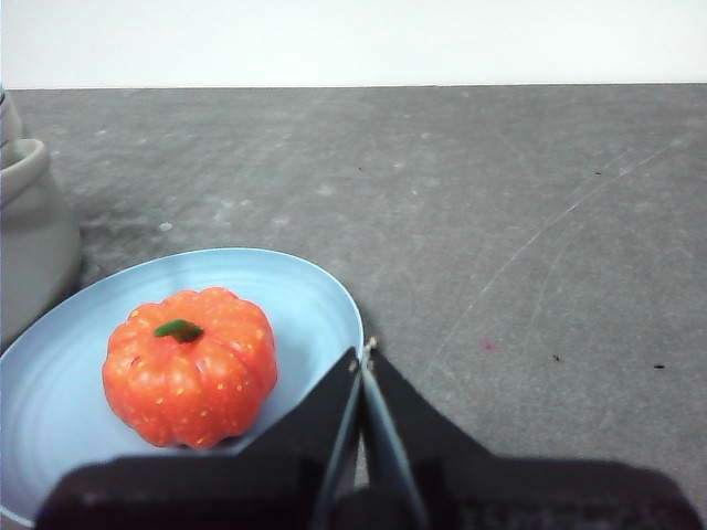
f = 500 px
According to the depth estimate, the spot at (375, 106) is twenty-six inches from the camera.
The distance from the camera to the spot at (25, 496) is nine inches.
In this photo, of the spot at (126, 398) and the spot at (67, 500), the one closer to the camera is the spot at (67, 500).
